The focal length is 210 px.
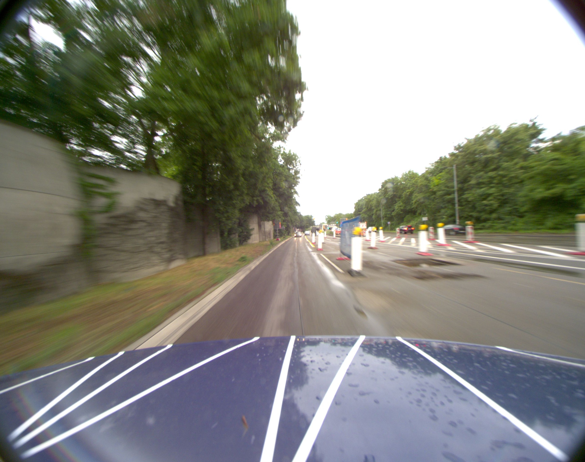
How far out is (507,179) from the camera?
25.4 meters

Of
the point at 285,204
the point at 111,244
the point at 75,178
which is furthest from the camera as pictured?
the point at 285,204

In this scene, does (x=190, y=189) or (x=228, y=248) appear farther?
(x=228, y=248)

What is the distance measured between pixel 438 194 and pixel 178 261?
38.2 metres

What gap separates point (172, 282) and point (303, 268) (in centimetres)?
494

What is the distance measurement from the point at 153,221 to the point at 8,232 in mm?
4266

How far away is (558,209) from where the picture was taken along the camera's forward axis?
21.0 metres

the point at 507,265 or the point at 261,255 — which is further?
the point at 261,255

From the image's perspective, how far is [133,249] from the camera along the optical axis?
8089 mm

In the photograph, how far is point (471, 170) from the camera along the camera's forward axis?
91.9 feet

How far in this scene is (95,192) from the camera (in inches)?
293

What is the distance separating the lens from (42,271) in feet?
16.5

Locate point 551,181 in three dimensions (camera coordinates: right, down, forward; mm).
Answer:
(25483, -5089, 20265)

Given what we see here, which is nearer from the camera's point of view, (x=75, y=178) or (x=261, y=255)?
(x=75, y=178)

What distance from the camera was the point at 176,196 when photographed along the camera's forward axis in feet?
33.5

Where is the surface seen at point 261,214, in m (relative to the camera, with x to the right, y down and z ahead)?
(-4.42, -2.55, 28.26)

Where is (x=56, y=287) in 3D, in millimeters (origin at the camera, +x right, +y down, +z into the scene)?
(-6128, 1416, 5318)

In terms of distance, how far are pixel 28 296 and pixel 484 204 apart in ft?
126

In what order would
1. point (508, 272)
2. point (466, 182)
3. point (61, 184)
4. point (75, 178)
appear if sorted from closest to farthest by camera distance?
point (61, 184), point (75, 178), point (508, 272), point (466, 182)

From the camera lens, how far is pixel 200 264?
986cm

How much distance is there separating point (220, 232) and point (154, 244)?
8944mm

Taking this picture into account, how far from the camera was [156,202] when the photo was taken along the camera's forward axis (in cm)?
893

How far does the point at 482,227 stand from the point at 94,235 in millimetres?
38223
